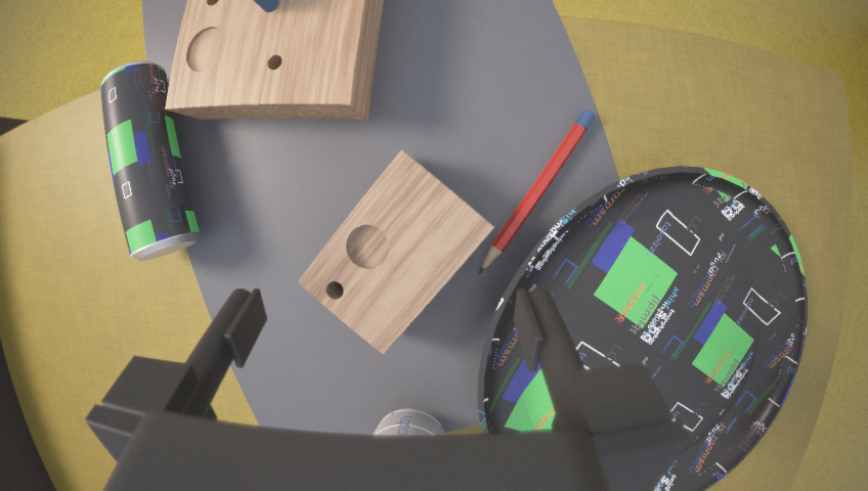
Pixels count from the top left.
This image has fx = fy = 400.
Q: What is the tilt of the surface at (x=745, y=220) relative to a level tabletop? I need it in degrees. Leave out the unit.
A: 39
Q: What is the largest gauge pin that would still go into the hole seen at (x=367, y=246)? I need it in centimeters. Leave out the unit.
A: 2
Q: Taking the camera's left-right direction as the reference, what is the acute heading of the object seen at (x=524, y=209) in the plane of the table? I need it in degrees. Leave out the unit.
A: 55
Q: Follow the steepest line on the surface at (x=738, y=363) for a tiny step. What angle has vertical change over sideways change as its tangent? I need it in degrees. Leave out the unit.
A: 0
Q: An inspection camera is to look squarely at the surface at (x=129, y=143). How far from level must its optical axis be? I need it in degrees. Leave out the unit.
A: 67
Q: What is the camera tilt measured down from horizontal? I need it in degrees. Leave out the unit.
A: 83
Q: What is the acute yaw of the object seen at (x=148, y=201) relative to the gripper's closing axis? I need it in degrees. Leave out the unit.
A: 73
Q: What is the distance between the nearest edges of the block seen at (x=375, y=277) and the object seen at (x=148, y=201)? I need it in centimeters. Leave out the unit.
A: 9
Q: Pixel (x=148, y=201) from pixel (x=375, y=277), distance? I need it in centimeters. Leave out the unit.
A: 15
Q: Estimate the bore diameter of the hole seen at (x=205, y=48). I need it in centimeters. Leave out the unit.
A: 3
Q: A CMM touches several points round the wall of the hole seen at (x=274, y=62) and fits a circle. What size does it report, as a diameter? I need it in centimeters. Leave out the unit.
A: 1
